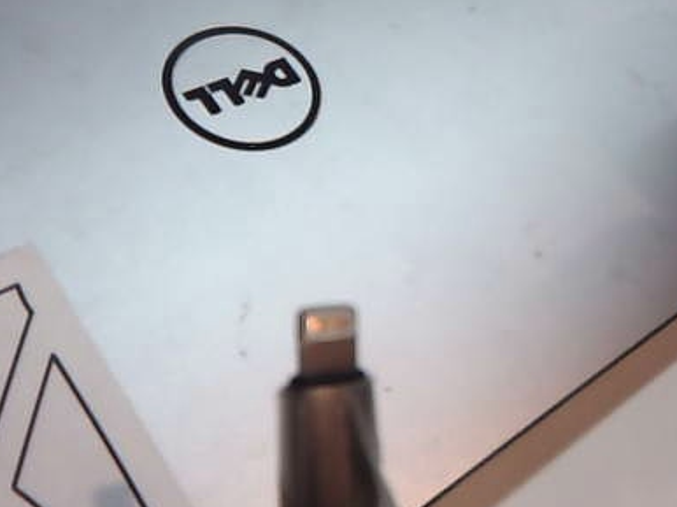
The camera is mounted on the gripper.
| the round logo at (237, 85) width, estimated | 40 mm |
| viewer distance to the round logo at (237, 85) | 210 mm |
